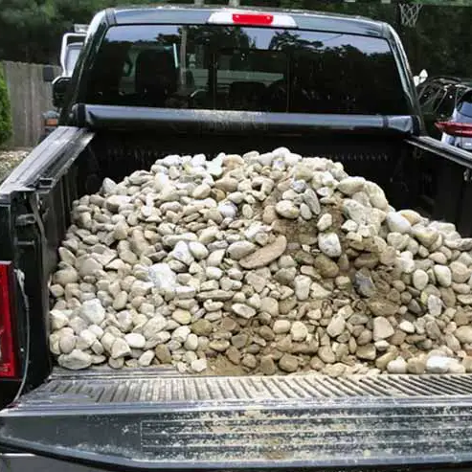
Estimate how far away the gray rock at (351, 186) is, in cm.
332.6
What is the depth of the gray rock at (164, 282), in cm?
304.9
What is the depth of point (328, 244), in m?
3.13
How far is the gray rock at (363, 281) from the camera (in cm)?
312.9
